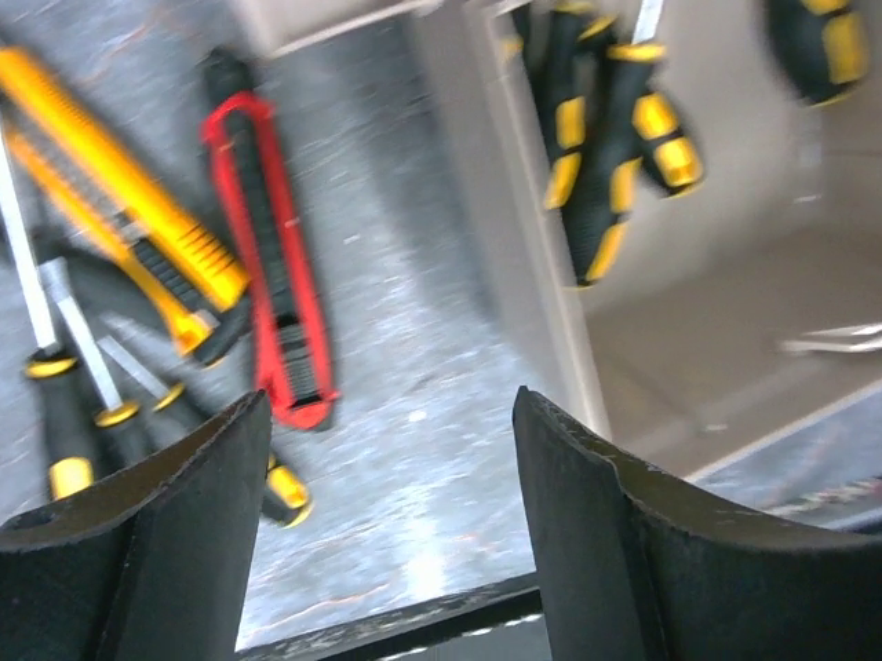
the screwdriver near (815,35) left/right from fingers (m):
right 0.177
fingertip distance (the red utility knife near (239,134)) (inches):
5.1
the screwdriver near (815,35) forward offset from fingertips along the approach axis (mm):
173
